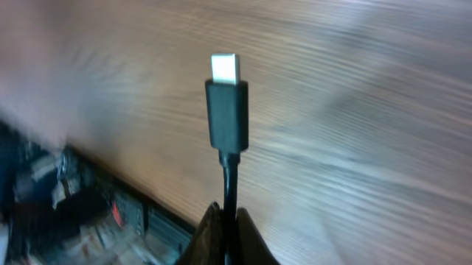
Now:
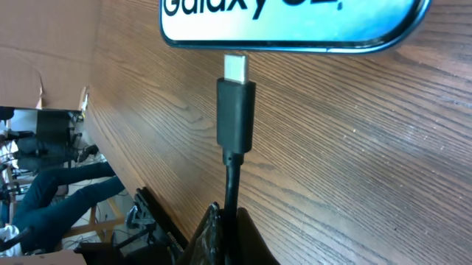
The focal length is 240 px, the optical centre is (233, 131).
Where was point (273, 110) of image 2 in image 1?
[132, 11]
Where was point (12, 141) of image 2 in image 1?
out of view
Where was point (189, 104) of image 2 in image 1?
[65, 33]
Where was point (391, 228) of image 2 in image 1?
hidden
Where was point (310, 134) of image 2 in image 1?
[167, 25]
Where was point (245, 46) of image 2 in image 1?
moved
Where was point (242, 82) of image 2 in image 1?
moved
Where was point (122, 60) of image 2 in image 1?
out of view
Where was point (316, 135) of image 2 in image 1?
[170, 24]
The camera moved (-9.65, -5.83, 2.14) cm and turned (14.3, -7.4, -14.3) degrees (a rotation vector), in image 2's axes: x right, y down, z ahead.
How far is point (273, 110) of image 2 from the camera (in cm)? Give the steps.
Match in image 1: (132, 11)
Lens distortion: small
Corrected for the turn = (132, 11) rotated by (-14.3, 7.4, 14.3) degrees = (195, 67)
Shift in x = 195 - 273 = -78 px
Pixels from centre = 195 - 233 = -38 px
Depth = (focal length * move right - pixels from centre * move ahead) / shift = (240 * (-9.65) - (-38) * 2.14) / (-78) = (-2316 - (-81.32)) / (-78) = -2234.68 / (-78) = 28.6 cm
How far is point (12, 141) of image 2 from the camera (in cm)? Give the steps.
Match in image 1: out of view, so can't triangulate
Depth by eye ≈ 270.1 cm
